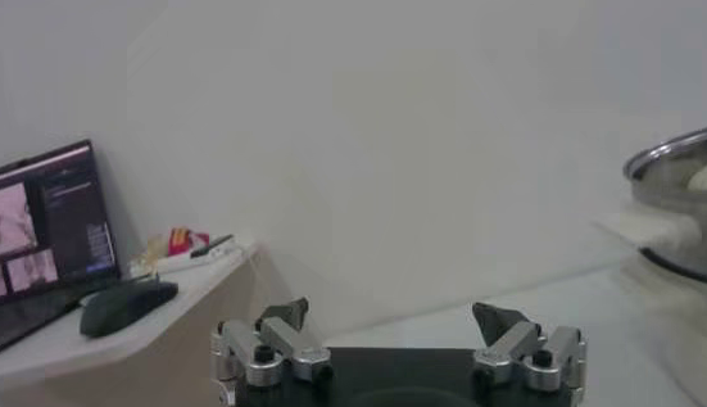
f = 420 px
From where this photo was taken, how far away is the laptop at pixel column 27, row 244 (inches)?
Roughly 31.5 in.
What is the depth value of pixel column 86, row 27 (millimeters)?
Roughly 732 mm from the viewpoint.
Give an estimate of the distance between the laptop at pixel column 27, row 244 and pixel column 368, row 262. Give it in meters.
It's about 0.630 m.
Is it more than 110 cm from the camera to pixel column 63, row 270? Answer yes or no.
no
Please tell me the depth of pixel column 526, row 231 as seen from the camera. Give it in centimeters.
Its depth is about 67.1 cm.
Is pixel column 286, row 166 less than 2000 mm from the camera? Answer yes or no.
yes
